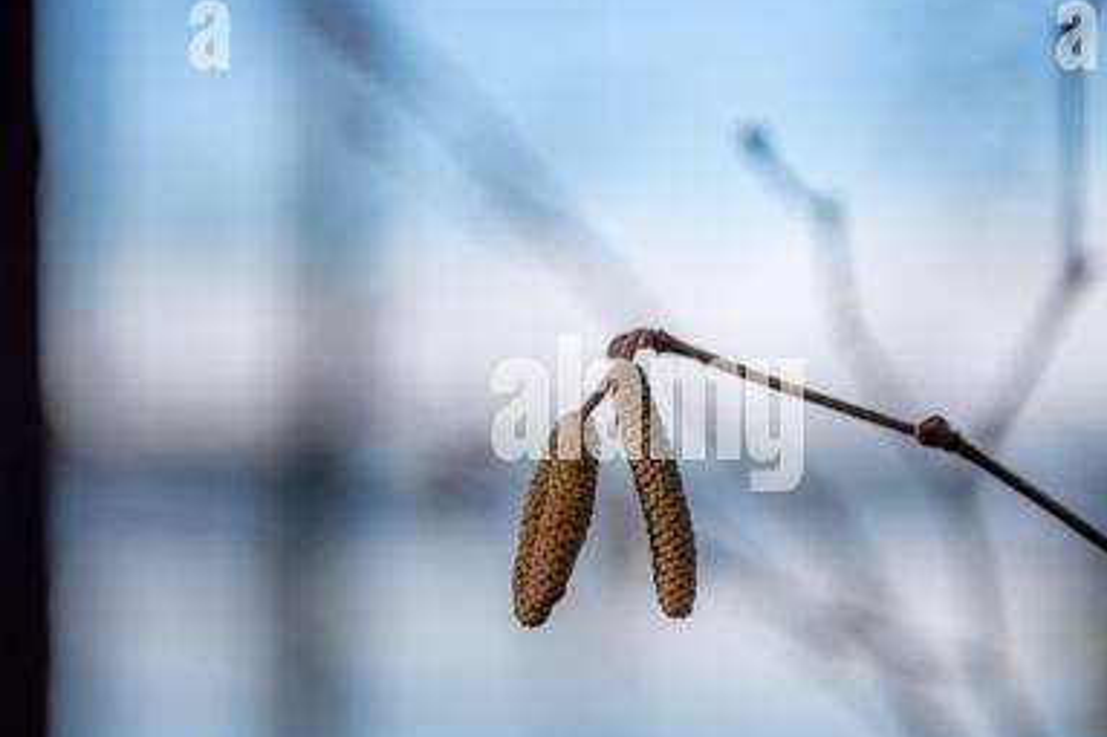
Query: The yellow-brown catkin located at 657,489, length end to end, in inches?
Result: Around 1.2 inches
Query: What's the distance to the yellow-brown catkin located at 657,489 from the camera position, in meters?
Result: Around 0.317 meters
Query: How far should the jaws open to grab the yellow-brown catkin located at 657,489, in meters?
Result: Around 0.005 meters
